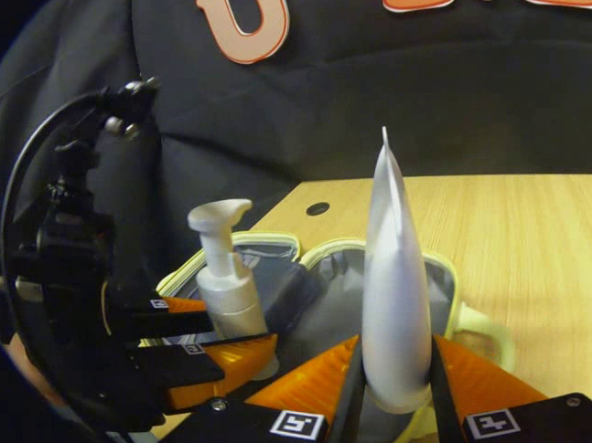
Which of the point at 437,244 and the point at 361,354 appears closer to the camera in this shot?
the point at 361,354

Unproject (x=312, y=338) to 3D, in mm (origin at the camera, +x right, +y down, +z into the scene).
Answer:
(10, 155, 321)

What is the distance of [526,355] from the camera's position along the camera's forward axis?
195 mm

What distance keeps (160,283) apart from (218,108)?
463mm

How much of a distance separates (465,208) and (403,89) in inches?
10.08

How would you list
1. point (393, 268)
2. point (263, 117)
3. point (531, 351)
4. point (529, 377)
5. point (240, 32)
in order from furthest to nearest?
point (263, 117)
point (240, 32)
point (531, 351)
point (529, 377)
point (393, 268)

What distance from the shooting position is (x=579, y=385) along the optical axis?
131 millimetres

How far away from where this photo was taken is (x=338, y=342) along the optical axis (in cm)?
30.9

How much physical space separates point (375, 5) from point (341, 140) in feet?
1.02

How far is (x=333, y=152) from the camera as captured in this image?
1.975 ft

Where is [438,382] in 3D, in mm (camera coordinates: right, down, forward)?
(50, 74, 89)

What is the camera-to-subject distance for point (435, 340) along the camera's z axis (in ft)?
0.40

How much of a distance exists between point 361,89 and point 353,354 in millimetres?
476

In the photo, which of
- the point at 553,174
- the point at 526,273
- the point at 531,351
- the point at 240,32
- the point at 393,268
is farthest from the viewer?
the point at 240,32

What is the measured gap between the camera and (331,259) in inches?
14.93

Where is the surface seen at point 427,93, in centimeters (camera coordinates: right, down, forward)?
(20.1, -24.1, 40.0)

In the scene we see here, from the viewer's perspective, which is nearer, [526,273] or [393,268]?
[393,268]

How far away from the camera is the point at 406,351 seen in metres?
0.10

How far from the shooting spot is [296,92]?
52.5 cm

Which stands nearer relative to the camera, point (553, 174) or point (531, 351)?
point (531, 351)

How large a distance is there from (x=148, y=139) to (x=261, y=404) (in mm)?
787

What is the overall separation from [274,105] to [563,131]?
557 millimetres

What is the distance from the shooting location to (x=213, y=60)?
546 mm
